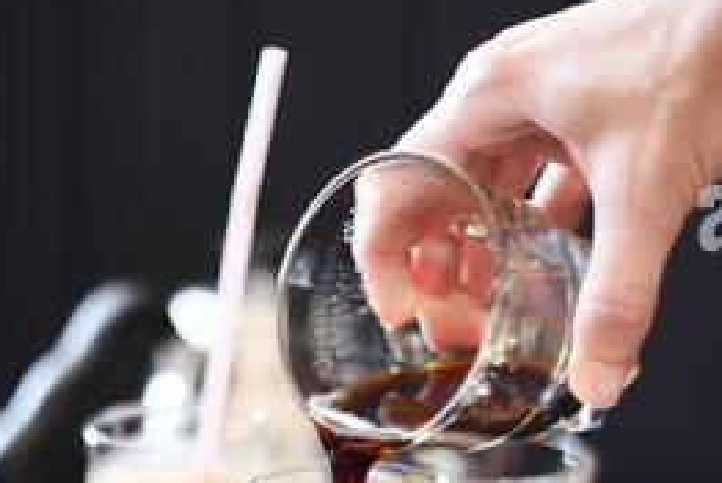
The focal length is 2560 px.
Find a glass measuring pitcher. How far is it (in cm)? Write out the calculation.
Position in the image: (431, 310)
Edges: (296, 230), (596, 415)
Size in pixels = sqrt((596 - 296)^2 + (415 - 230)^2) = 352 px
Actual size: about 10.1 cm
Depth = focal length * actual size / size in pixels = 2560 * 10.1 / 352 = 73.5 cm
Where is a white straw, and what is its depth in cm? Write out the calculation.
Position in the image: (241, 249)
Edges: (202, 470), (268, 45)
Size in pixels = sqrt((268 - 202)^2 + (470 - 45)^2) = 430 px
Actual size: about 12.5 cm
Depth = focal length * actual size / size in pixels = 2560 * 12.5 / 430 = 74.4 cm
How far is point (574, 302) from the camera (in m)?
0.713
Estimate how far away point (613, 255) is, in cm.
69.5
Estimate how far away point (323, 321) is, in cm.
74.4
